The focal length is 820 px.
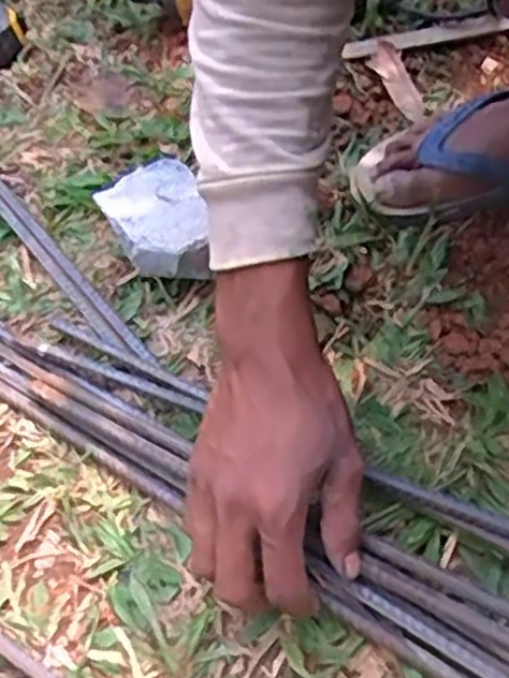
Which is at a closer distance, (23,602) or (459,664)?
(459,664)

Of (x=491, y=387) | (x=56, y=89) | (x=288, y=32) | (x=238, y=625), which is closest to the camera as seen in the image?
(x=288, y=32)

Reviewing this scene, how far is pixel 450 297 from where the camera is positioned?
0.590 metres

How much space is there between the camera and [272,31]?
0.418 meters

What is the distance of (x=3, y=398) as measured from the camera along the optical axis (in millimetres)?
588

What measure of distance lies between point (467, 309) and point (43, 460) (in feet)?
1.025

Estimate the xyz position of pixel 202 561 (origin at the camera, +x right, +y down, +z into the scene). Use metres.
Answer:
(-0.027, 0.119, 0.446)

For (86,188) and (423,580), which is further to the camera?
(86,188)

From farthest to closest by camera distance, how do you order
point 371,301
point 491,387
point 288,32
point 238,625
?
1. point 371,301
2. point 491,387
3. point 238,625
4. point 288,32

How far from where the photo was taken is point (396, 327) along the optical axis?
57.9 cm

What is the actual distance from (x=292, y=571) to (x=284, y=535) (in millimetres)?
22

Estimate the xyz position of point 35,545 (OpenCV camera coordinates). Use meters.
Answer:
(-0.135, 0.129, 0.527)

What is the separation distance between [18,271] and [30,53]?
322mm

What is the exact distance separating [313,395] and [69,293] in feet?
0.894

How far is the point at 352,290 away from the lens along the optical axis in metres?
0.606

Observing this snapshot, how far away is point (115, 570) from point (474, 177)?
1.263 feet

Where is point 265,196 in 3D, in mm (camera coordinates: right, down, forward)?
(6, -75, 429)

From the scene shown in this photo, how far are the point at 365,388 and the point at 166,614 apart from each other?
19.2 centimetres

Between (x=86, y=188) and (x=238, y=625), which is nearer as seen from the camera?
(x=238, y=625)

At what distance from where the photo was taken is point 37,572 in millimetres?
517

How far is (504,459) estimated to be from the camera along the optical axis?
1.655 feet

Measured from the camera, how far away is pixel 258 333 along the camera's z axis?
0.439m

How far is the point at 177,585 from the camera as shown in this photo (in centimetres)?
48.9
